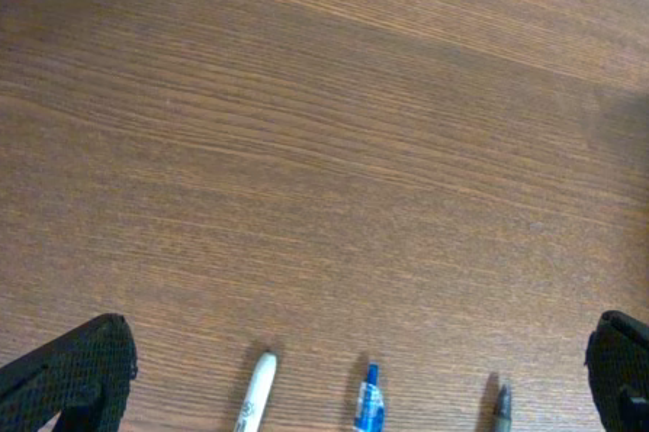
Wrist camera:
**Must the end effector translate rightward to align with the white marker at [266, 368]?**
Nope.

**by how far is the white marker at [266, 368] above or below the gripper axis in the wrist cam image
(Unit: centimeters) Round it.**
13 centimetres down.

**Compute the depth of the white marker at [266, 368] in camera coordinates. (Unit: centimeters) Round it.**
25 centimetres.

